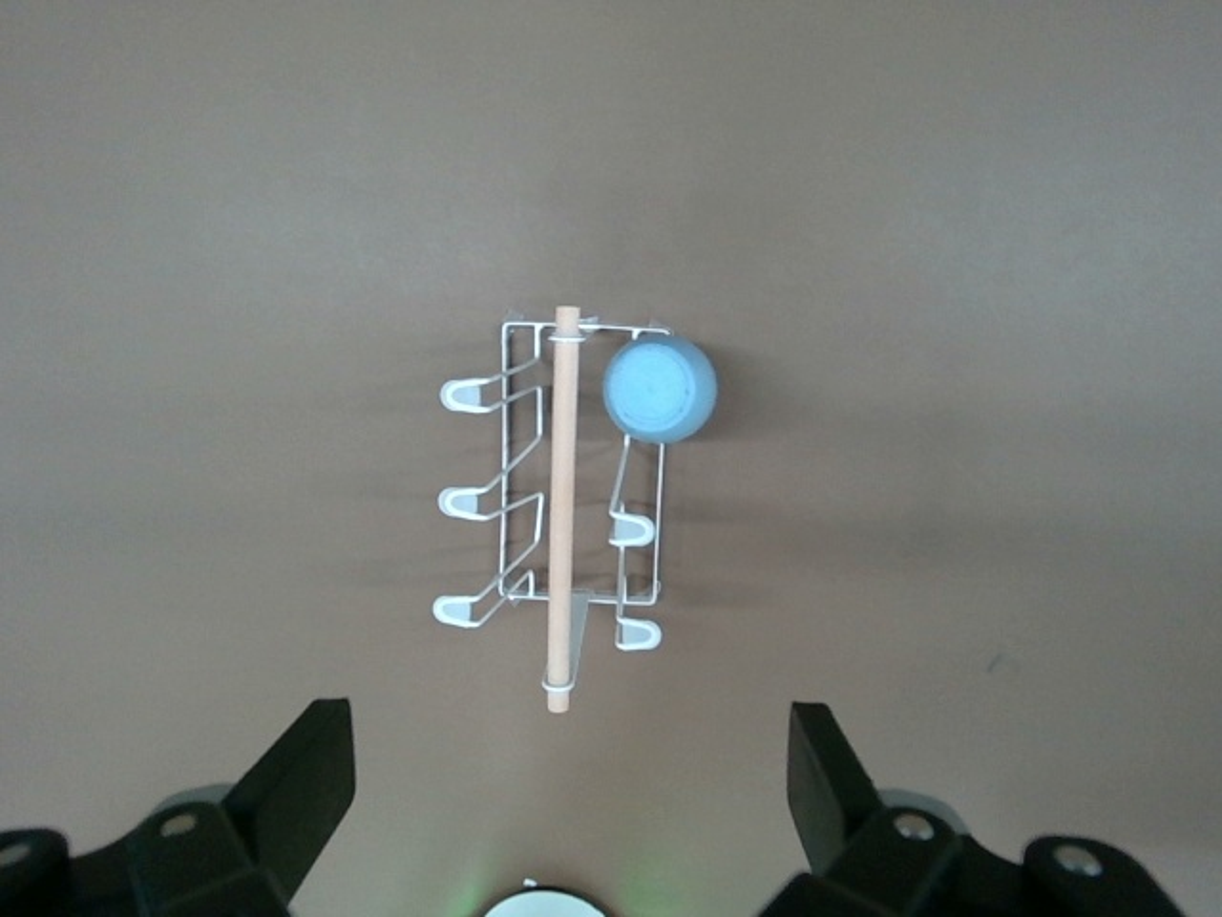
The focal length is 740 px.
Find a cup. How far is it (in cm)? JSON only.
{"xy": [661, 388], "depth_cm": 43.4}
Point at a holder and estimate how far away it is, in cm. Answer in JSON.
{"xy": [632, 530], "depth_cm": 45.6}
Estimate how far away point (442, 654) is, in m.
0.65
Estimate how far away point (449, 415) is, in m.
0.61
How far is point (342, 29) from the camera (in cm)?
55.0
